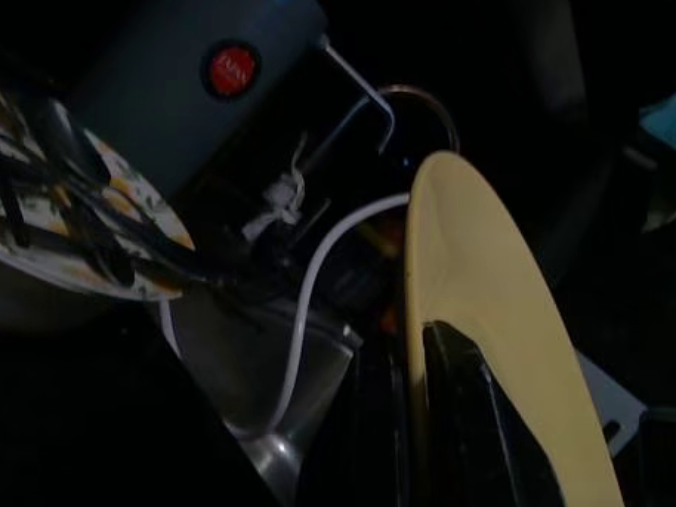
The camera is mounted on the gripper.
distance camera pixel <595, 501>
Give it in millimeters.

Roughly 224 mm from the viewpoint.

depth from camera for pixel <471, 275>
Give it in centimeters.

The depth is 20.2 cm.

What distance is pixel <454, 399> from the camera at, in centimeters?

Its depth is about 8.0 cm.

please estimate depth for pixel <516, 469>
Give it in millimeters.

Depth: 71 mm.

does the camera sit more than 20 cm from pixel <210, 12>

yes

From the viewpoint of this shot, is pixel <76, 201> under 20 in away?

yes

